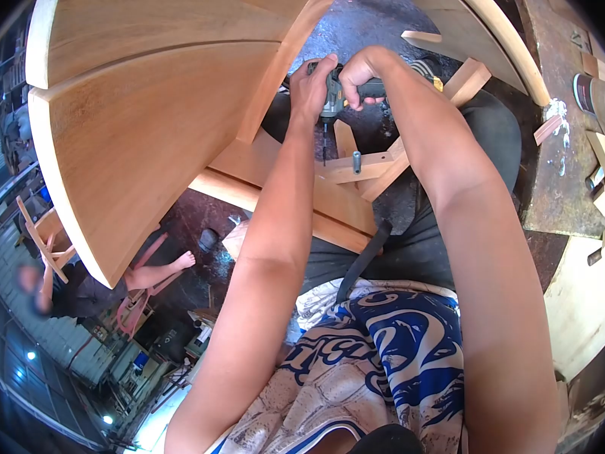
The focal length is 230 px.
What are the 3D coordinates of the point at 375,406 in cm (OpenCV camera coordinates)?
(6.4, 15.3, 14.8)

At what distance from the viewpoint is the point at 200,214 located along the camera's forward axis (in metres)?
1.476

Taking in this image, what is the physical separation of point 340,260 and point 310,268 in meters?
0.067

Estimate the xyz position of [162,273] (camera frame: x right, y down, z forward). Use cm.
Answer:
(-110.3, 35.4, 157.5)

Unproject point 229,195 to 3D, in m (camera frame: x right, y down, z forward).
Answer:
(-0.108, -0.048, 0.333)

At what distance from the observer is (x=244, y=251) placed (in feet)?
0.849

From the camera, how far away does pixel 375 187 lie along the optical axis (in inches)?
18.91

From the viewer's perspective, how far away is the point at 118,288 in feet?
3.665

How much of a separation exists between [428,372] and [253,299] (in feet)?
0.598

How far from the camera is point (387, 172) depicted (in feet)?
1.462

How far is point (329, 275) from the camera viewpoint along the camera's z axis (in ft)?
1.483

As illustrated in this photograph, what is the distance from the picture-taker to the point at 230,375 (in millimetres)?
174

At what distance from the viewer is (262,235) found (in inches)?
10.34

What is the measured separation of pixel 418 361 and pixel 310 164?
27.9 centimetres

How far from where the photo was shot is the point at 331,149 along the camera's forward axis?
89.4cm

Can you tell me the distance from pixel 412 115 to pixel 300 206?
166 mm

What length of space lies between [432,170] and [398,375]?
192 millimetres
